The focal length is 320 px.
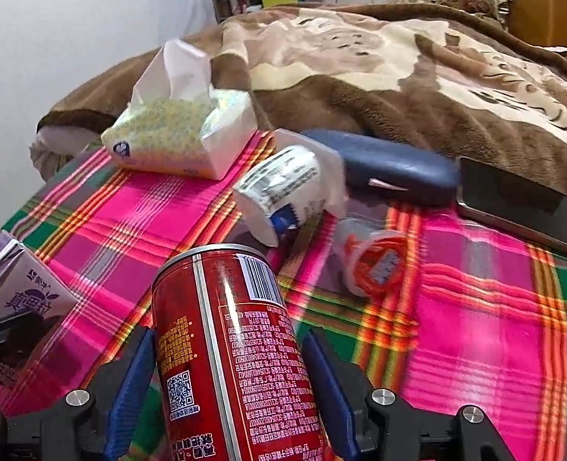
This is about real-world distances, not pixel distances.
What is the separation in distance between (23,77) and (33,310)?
1.369 metres

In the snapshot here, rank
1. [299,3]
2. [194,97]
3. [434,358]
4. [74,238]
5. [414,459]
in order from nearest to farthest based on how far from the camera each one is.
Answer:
[414,459]
[434,358]
[74,238]
[194,97]
[299,3]

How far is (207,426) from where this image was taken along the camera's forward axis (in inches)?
2.88

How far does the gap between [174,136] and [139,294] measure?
0.482 feet

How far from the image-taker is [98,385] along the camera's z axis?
2.79 inches

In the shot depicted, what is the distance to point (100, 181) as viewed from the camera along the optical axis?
31.3cm

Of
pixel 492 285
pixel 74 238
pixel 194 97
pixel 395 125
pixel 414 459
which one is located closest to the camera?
pixel 414 459

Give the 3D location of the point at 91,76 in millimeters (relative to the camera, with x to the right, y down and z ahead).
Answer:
(-866, -761, 1211)

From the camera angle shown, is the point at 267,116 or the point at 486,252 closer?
the point at 486,252

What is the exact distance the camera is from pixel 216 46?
74.3 cm

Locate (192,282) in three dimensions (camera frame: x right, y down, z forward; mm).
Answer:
(-29, 17, 100)

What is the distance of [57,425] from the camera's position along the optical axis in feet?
0.167

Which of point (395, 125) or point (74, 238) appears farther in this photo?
point (395, 125)

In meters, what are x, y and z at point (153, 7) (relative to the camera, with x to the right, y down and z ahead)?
(-0.666, -1.305, 1.422)

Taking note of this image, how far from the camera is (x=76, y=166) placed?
348mm

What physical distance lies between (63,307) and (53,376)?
6.9 centimetres

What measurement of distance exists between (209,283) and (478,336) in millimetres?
165

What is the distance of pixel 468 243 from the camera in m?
0.214

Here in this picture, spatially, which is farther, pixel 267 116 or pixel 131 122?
pixel 267 116

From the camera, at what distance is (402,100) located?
41.9cm

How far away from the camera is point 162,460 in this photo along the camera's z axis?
0.126 meters

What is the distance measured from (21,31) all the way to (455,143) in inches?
58.70

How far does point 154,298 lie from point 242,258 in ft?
0.114
